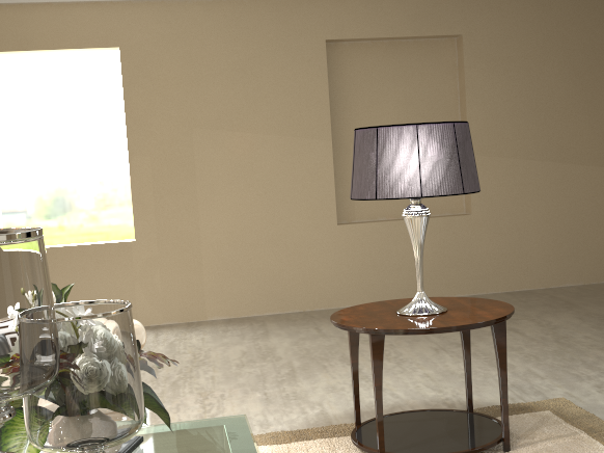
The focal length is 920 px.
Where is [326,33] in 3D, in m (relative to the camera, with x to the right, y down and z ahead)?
(0.18, -1.38, 6.61)

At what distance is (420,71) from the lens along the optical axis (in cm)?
688

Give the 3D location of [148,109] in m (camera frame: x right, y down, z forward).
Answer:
(-1.06, -0.81, 6.45)

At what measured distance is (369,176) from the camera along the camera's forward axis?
3.18 metres

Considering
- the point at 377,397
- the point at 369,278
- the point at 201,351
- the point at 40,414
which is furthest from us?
the point at 369,278

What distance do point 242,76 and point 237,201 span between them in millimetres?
881

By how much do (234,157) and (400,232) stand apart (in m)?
1.34

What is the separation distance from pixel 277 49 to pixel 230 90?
1.47 ft

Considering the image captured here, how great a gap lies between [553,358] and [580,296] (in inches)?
78.0

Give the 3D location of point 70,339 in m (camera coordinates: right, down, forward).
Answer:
(-0.44, 0.22, 1.78)

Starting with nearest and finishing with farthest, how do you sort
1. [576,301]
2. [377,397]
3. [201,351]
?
[377,397] → [201,351] → [576,301]

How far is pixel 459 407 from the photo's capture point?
388 centimetres

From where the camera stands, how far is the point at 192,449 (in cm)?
641

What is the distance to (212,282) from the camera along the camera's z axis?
6.59m

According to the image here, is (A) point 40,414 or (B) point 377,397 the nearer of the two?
(A) point 40,414

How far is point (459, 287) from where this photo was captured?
6871 millimetres

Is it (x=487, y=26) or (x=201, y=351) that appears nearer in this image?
(x=201, y=351)

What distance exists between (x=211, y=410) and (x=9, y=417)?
2.53 m

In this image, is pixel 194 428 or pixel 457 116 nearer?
pixel 194 428

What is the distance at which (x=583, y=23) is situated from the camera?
690 cm

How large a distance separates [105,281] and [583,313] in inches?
128

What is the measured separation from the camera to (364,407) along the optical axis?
157 inches

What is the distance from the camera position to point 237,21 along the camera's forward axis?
21.3ft
